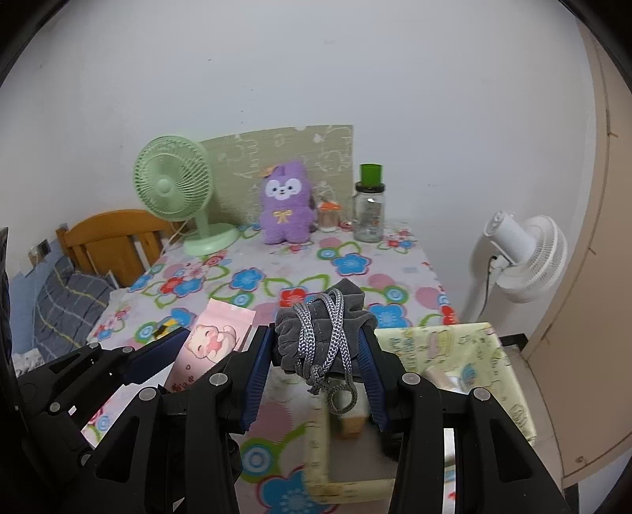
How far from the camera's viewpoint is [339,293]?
0.123m

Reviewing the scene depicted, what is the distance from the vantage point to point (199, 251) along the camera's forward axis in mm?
595

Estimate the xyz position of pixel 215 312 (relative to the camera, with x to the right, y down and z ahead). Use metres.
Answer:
(-0.067, 0.028, 0.155)

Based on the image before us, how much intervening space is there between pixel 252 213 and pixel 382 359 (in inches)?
27.58

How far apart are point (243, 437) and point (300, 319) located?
0.710 ft

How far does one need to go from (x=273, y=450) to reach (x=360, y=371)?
0.653ft

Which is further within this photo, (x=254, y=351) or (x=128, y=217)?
(x=128, y=217)

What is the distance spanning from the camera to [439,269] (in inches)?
30.50

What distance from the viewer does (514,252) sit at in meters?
0.514

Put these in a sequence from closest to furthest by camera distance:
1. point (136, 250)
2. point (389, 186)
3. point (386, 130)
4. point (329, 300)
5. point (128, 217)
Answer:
point (329, 300) → point (386, 130) → point (389, 186) → point (128, 217) → point (136, 250)

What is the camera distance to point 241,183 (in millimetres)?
669

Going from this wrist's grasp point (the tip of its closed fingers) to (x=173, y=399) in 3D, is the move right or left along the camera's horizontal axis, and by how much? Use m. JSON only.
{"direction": "left", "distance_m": 0.052}

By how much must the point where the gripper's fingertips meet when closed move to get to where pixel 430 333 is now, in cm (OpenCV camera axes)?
(11.8, 2.7, 9.5)

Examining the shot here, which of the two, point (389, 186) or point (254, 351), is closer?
point (254, 351)

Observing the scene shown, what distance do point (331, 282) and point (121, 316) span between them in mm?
462

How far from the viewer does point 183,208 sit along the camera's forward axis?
0.493m

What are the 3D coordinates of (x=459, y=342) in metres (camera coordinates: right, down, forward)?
(0.162, 0.079, 0.228)

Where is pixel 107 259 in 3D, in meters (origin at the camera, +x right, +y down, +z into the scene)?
(-0.949, -0.052, 0.817)

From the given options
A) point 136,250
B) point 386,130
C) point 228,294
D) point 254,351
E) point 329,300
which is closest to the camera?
point 254,351

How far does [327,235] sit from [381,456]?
1.736 ft

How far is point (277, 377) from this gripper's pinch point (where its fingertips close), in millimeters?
204

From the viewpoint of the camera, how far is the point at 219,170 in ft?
2.122

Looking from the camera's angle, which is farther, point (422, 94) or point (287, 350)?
point (422, 94)

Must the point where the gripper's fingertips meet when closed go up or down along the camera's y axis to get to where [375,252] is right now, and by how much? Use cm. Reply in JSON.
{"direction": "up", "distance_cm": 8.1}

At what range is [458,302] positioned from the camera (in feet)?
2.785

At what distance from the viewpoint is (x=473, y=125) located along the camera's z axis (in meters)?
0.494

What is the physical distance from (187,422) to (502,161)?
87.7 cm
